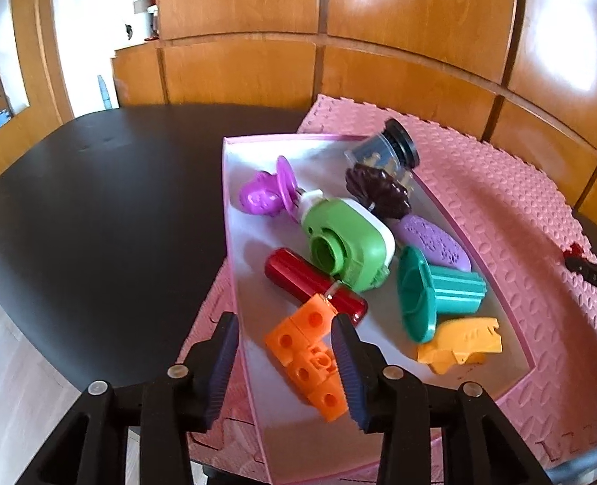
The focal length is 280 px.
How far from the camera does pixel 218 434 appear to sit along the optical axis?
4.70 inches

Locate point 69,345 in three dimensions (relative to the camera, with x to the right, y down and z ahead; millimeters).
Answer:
(-196, 89, 162)

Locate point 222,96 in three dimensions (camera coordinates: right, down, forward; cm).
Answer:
(-17.3, -34.1, 55.6)

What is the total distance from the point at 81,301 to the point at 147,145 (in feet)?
1.027

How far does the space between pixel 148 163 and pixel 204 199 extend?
153 millimetres

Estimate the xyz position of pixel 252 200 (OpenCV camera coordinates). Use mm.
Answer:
(-36, -33, 212)

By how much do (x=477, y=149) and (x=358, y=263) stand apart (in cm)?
45.9

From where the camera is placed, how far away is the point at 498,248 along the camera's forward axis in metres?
0.249

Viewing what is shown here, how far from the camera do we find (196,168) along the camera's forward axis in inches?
13.35

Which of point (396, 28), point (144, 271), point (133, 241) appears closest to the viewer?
point (144, 271)

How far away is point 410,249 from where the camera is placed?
7.44 inches

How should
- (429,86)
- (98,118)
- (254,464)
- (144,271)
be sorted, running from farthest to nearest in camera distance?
(98,118) > (429,86) > (144,271) > (254,464)

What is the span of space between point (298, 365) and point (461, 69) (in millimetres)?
573

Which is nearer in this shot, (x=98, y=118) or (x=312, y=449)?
(x=312, y=449)

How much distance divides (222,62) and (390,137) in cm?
45.9

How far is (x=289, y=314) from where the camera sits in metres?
0.175

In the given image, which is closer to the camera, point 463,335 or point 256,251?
point 463,335

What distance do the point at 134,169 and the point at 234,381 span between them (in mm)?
343

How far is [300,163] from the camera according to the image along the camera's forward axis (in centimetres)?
29.6

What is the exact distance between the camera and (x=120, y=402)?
0.058 m

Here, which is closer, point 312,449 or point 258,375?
point 312,449

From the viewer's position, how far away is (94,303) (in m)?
0.191

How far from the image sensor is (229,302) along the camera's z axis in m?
0.179
